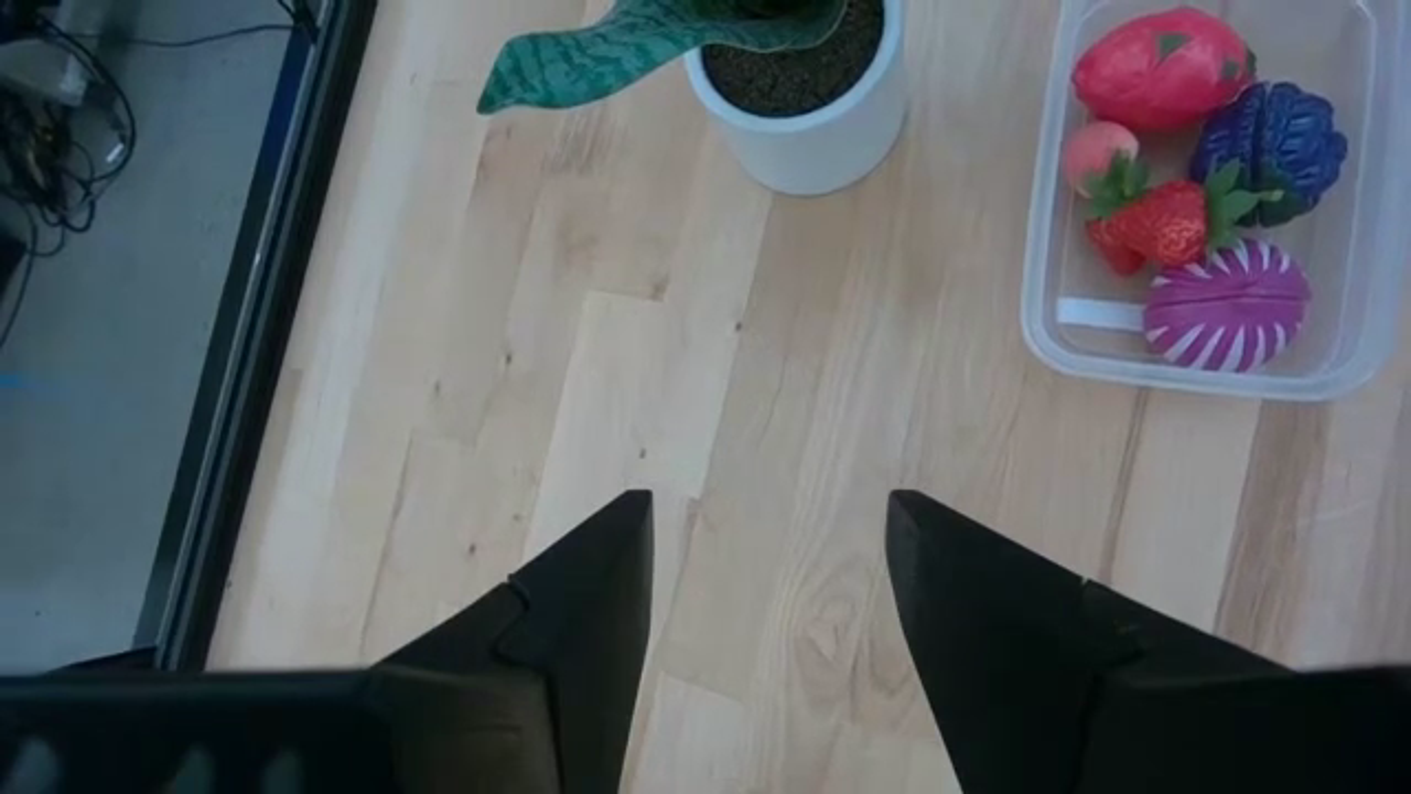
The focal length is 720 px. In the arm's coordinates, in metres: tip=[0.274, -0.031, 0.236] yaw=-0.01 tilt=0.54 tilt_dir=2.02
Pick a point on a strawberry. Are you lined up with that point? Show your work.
Strawberry: at (1162, 221)
Where the gripper would land: (867, 508)
Offset right in the image: about 0.121 m
Offset up in the image: about 0.111 m
Image right, in the arm's axes = (cos(yaw), sin(yaw)) = (cos(-0.01), sin(-0.01)) = (1.000, -0.010)
Image up, in the arm's axes = (-sin(yaw), cos(yaw)) = (0.010, 1.000)
Move = offset right * image right + offset up * image up = 0.121 * (1.000, -0.010) + 0.111 * (0.010, 1.000) = (0.122, 0.110) m
Target = tip + move = (0.274, -0.031) + (0.122, 0.110) = (0.396, 0.079) m
Distance to move = sqrt(0.122^2 + 0.110^2) = 0.164 m
Lined up (within 0.02 m)? 0.164 >= 0.02, so no
